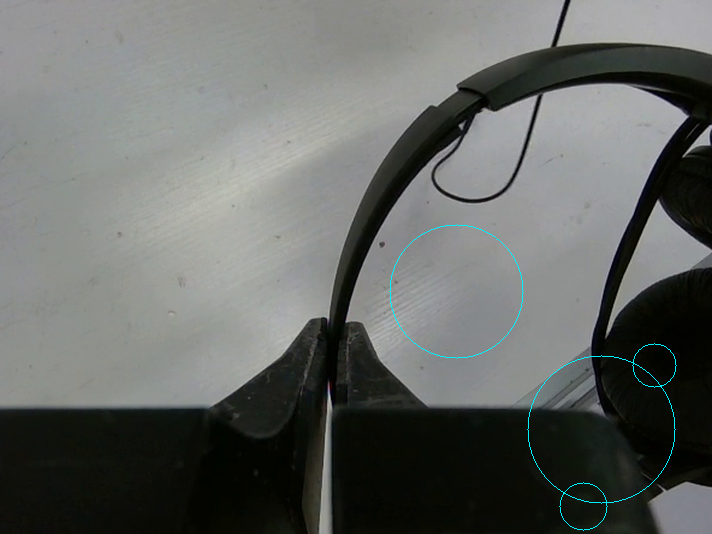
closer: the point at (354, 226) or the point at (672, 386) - the point at (354, 226)
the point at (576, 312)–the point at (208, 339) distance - 29.4 centimeters
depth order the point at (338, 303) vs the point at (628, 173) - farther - the point at (628, 173)
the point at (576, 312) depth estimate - 39.3 centimeters
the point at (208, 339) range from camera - 29.4 centimeters
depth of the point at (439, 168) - 35.5 centimeters
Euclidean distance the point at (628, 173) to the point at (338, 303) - 39.7 centimeters
